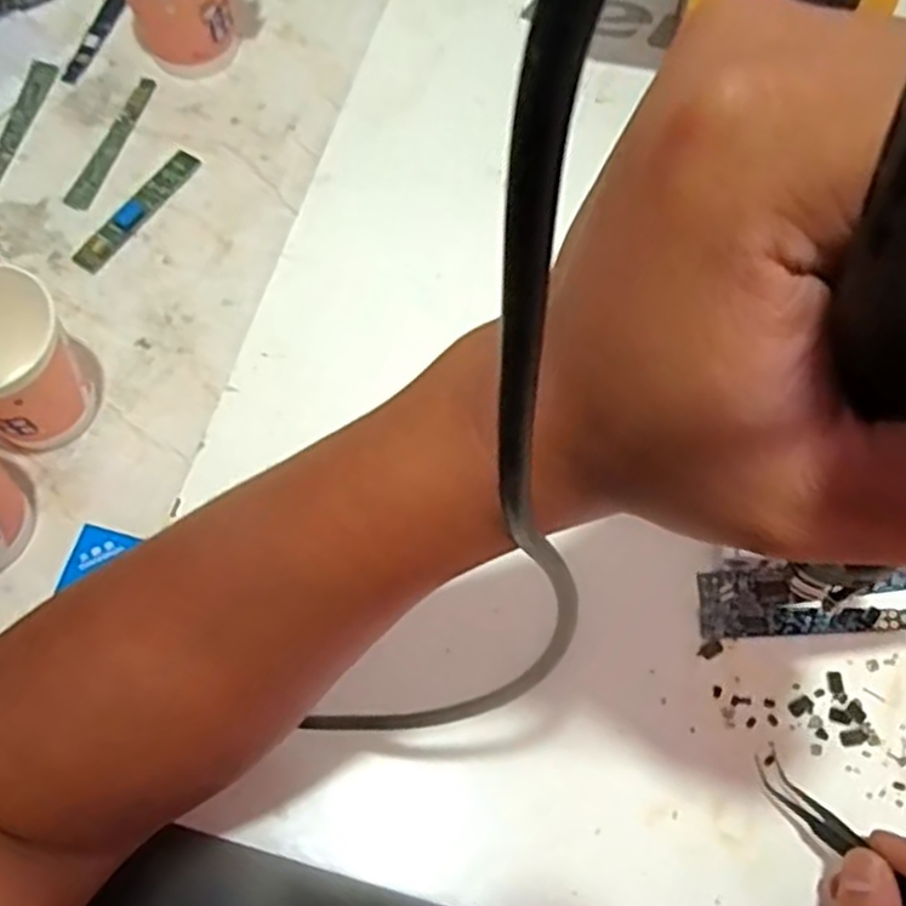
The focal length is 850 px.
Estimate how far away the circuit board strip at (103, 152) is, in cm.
51.2
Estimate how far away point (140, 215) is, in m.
0.491
